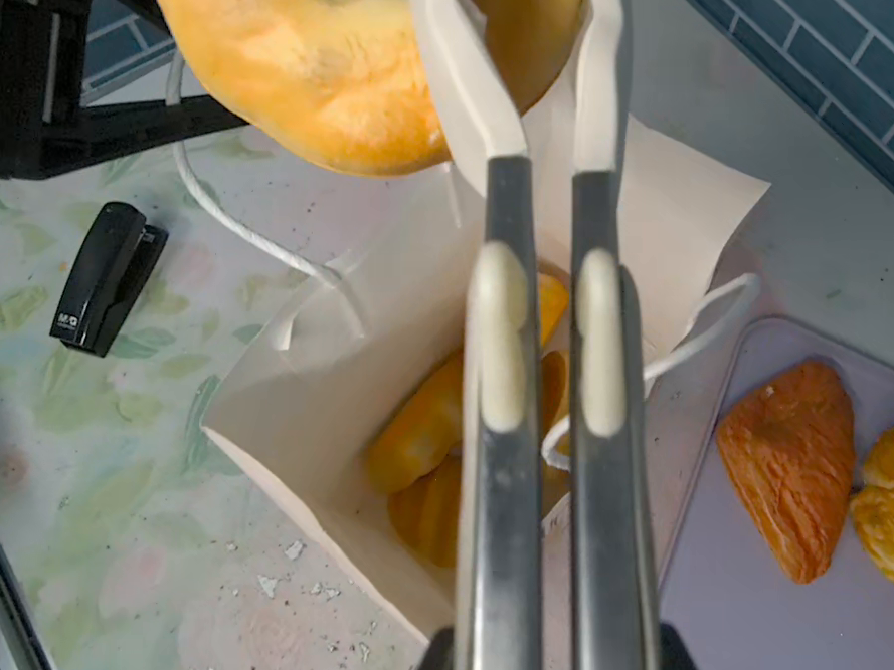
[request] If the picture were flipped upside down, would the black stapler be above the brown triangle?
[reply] No.
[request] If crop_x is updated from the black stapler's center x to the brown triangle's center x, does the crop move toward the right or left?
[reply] Right.
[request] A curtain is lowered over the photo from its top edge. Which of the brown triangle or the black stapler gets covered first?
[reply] The black stapler.
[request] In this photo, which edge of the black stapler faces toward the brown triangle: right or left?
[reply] Right.
